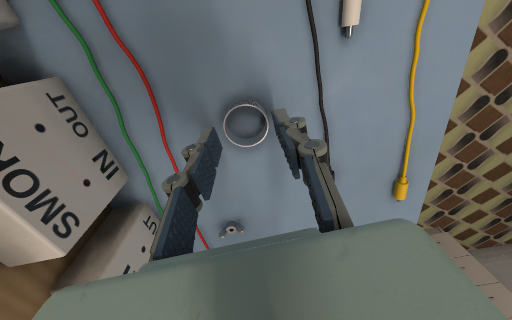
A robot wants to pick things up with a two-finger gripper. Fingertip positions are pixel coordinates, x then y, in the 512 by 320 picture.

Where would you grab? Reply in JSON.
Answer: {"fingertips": [[213, 122], [278, 121]]}

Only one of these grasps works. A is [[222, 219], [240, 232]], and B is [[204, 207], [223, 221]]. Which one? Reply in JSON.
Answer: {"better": "A", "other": "misses"}

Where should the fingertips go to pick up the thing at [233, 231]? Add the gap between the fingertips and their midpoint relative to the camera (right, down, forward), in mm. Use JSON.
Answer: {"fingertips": [[217, 233], [247, 218]], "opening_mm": 55, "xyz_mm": [-35, 97, 291]}

